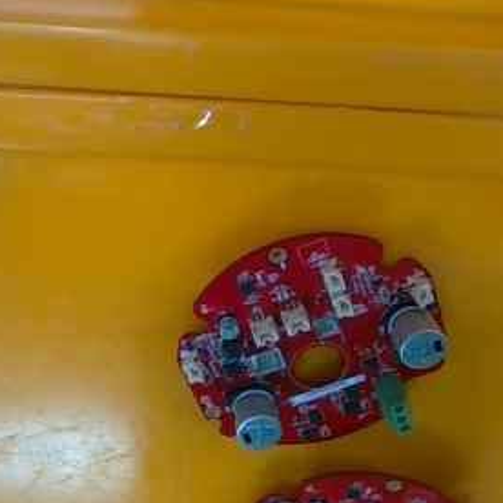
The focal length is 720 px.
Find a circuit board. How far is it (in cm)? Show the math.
Position in the image: (265, 316)
Edge pixels: (182, 370), (439, 306)
Apparent span = √((439 − 182)² + (370 − 306)²) = 265 px
Actual span ≈ 9.1 cm
Distance = focal length × actual span ÷ apparent span = 720 × 9.1 ÷ 265 = 24.7 cm
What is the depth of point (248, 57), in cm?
16.5
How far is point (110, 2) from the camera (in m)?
0.205
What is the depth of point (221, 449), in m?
0.276
